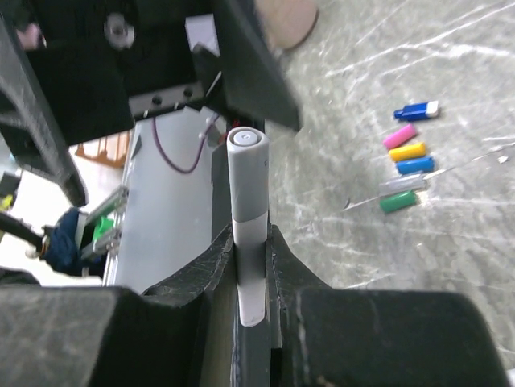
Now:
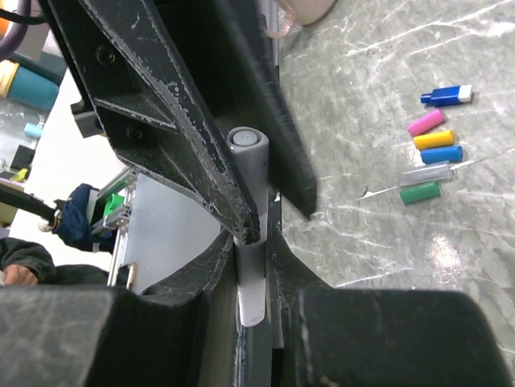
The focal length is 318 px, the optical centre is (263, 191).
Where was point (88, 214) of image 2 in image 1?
[77, 238]
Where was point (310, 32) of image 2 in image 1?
[290, 56]
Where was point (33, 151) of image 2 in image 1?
[19, 178]
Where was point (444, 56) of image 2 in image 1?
[412, 75]
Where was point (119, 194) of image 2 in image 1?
[108, 218]
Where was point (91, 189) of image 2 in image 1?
[79, 214]
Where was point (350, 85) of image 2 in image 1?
[329, 104]
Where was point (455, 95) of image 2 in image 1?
[424, 111]
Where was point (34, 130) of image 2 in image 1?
hidden
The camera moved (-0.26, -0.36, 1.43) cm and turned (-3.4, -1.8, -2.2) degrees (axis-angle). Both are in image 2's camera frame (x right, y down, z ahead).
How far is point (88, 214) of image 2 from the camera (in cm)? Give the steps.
Match in image 1: (77, 238)
Lens distortion: small
Without the rotation = (77, 238) rotated by (3.4, 1.8, 2.2) degrees = (90, 211)
Parallax in y = 211 − 214 = -3 px, too small to triangulate
Depth by eye ≈ 92.9 cm
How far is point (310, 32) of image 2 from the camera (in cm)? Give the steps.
Match in image 1: (290, 56)
Lens distortion: small
Without the rotation = (290, 56) rotated by (3.4, 1.8, 2.2) degrees = (307, 34)
Parallax in x = 307 − 310 = -3 px, too small to triangulate
Depth by eye ≈ 47.1 cm
